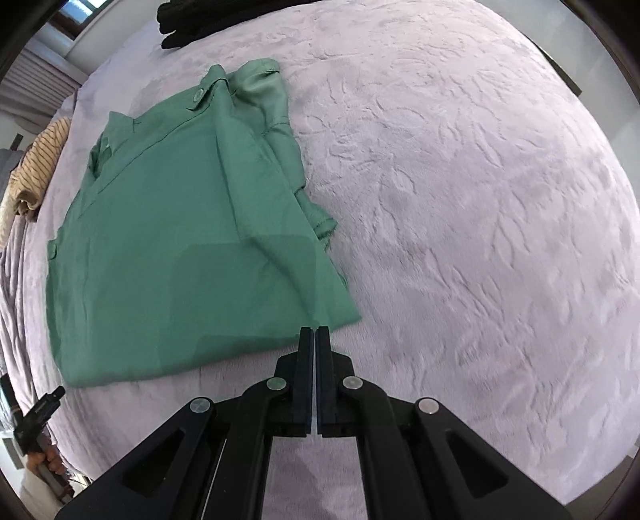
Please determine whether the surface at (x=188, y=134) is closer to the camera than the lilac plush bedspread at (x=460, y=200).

no

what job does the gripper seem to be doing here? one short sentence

It looks like it's folding or tidying clothes.

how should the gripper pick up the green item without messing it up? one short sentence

Pinch through all the layers at an edge and lift slowly so it doesn't unfold.

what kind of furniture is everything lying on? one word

Bed

